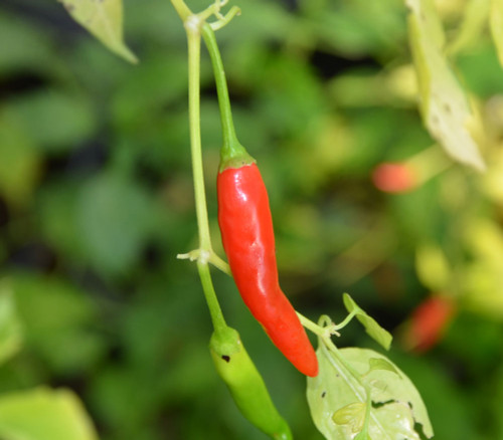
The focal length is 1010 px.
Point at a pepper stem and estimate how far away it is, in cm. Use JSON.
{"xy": [227, 124], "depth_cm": 18.5}
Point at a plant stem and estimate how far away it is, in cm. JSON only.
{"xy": [198, 163], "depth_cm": 17.4}
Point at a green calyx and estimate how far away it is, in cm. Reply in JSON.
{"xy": [234, 157], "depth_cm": 19.0}
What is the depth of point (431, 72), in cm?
20.1
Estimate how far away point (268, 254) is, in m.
0.190
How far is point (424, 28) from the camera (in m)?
0.200
